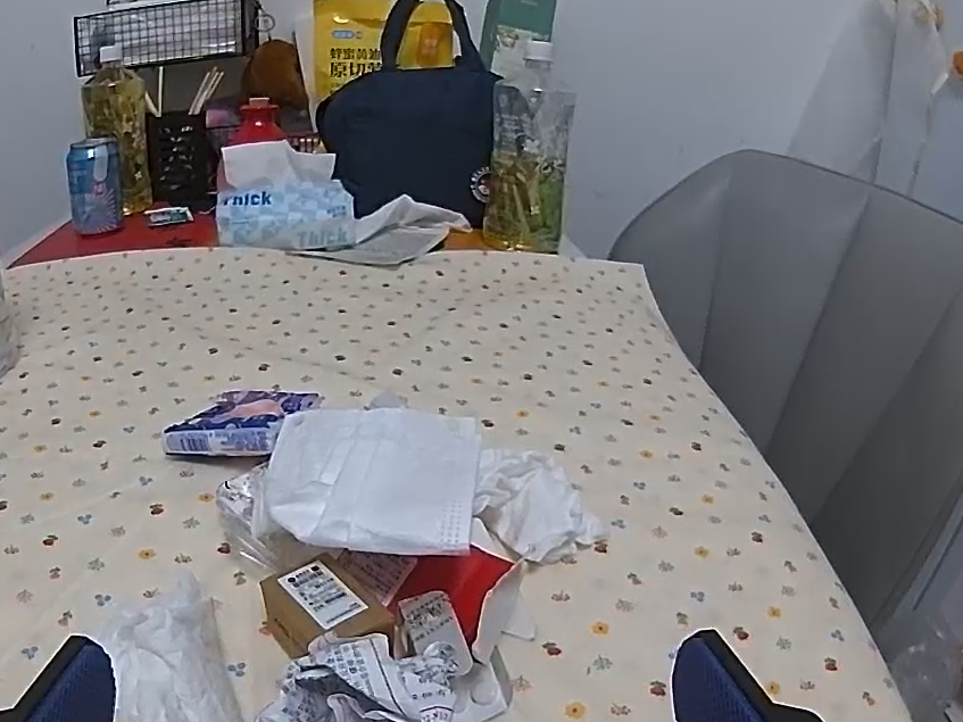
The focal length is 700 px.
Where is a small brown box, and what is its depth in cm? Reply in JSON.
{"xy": [309, 602], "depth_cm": 25.5}
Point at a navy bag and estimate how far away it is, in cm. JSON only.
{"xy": [398, 130], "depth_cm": 74.0}
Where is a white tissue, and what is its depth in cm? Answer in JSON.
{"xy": [176, 699], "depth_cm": 20.4}
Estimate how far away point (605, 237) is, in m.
1.165
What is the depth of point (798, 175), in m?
0.668
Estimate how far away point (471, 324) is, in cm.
54.6
